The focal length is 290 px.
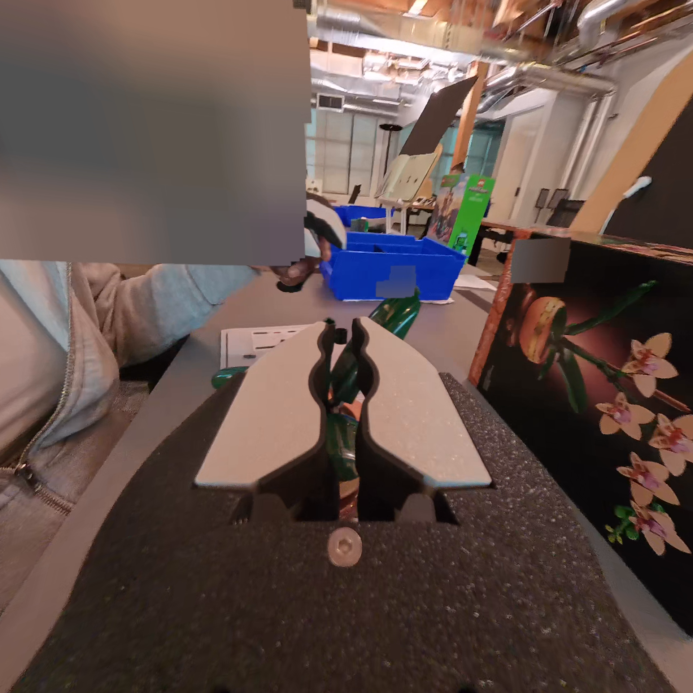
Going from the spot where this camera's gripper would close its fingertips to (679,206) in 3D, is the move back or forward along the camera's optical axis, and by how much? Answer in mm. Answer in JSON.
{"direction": "forward", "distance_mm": 124}

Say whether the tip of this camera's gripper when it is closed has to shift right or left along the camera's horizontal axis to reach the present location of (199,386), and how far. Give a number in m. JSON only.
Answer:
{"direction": "left", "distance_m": 0.166}

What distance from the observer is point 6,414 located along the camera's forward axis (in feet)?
0.695

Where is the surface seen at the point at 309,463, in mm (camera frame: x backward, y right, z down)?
(-69, -9, 28)

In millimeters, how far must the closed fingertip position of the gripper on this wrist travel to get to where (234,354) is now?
292

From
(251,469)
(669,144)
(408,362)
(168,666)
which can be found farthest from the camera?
(669,144)

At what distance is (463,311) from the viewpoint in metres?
0.621

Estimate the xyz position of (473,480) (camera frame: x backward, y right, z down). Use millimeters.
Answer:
(-64, 28, 29)

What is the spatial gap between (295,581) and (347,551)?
0.011 meters

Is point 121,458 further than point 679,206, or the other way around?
point 679,206

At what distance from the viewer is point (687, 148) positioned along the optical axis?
0.896 ft

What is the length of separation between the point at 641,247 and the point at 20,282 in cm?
45.6

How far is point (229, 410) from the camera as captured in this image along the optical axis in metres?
0.080

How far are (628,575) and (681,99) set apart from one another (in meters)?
0.431

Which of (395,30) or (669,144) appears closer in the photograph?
(669,144)

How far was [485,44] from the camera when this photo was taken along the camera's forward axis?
12.668 feet

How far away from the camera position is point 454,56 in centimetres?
394.5

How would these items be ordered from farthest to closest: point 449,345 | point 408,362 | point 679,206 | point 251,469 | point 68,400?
1. point 449,345
2. point 679,206
3. point 68,400
4. point 408,362
5. point 251,469

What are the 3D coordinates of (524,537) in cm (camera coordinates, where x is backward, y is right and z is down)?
(-5.4, 3.3, 3.6)

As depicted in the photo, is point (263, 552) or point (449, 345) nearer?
point (263, 552)

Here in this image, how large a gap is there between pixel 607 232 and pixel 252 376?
0.418 m

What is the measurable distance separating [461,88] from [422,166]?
0.277 metres

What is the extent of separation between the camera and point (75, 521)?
196mm

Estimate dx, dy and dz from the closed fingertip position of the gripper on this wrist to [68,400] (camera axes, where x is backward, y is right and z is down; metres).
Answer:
(-0.090, -0.222, 0.054)

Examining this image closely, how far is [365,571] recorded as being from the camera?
47mm

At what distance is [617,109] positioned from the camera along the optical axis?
428.0 centimetres

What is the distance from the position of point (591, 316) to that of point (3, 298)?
0.441 metres
